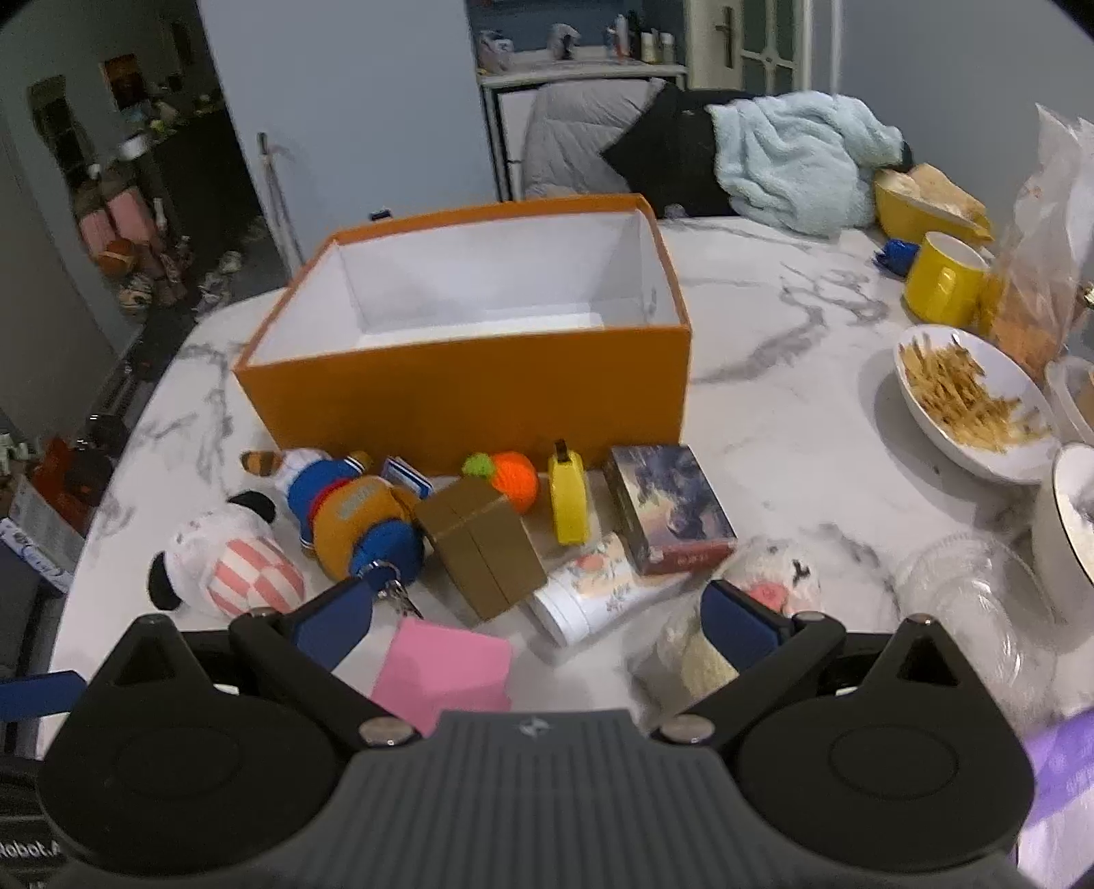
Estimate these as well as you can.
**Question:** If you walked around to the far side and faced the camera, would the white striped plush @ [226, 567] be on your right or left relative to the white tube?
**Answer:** right

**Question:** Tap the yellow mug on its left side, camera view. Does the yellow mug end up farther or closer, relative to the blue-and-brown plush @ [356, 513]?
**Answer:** farther

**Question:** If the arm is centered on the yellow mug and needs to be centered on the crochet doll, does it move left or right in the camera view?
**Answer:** left

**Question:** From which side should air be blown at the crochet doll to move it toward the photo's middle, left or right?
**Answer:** right

